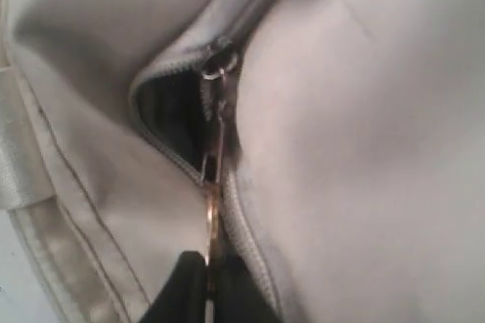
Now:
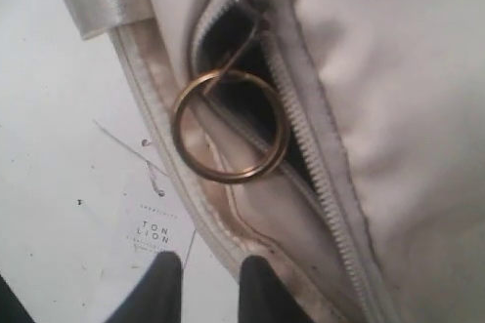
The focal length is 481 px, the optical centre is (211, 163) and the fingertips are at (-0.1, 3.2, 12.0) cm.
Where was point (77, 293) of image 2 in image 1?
out of view
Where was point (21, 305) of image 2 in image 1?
out of view
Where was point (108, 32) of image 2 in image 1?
[6, 212]
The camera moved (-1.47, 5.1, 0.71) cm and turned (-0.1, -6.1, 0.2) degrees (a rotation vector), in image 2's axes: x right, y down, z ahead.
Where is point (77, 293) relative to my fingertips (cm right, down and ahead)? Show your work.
Match in image 1: out of view, so can't triangulate
Depth ≈ 29.0 cm
Right of the camera = (x - centre x) * depth / focal length = (77 - 211) * 29.0 / 481 = -8.1 cm
Down from the camera = (y - centre y) * depth / focal length = (293 - 163) * 29.0 / 481 = 7.8 cm
Offset = (right, down, depth) - fingertips = (-8.1, 7.8, 29.0) - (-0.1, 3.2, 12.0) = (-8.0, 4.6, 17.0) cm
Between the fingers? no
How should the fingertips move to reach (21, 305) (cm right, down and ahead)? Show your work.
Match in image 1: out of view, so can't triangulate
Depth ≈ 31.3 cm
Right of the camera = (x - centre x) * depth / focal length = (21 - 211) * 31.3 / 481 = -12.4 cm
Down from the camera = (y - centre y) * depth / focal length = (305 - 163) * 31.3 / 481 = 9.2 cm
Offset = (right, down, depth) - fingertips = (-12.4, 9.2, 31.3) - (-0.1, 3.2, 12.0) = (-12.3, 6.0, 19.3) cm
Between the fingers? no
